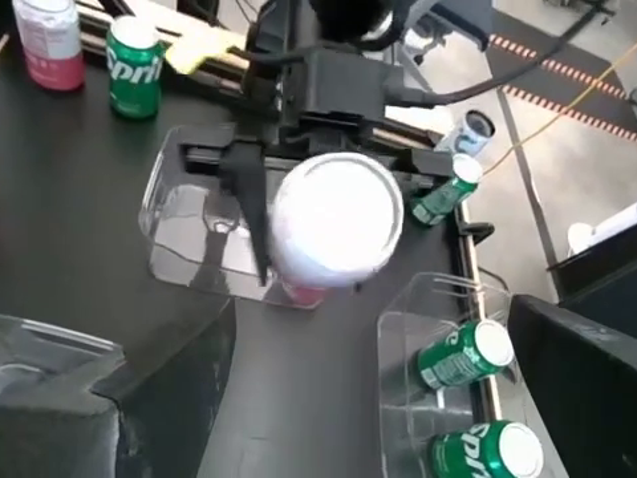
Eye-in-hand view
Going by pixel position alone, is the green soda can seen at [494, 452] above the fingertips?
no
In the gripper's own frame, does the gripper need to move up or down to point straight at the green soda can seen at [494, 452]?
down
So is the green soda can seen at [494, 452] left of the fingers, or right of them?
right
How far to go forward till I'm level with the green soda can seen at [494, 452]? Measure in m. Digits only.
0.238
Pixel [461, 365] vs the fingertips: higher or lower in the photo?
lower
